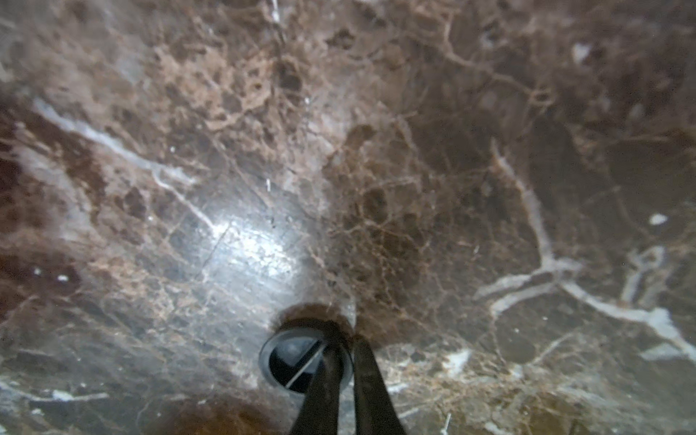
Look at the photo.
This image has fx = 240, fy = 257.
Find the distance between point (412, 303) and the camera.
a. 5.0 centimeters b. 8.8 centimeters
b. 8.8 centimeters
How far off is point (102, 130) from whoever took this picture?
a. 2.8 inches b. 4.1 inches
a. 2.8 inches
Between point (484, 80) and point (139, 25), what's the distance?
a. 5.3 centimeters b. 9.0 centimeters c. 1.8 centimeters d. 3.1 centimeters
b. 9.0 centimeters
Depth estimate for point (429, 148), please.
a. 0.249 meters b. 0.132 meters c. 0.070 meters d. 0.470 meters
c. 0.070 meters
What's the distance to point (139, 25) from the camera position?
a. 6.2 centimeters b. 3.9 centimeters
a. 6.2 centimeters
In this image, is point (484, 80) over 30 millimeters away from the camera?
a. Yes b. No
a. Yes
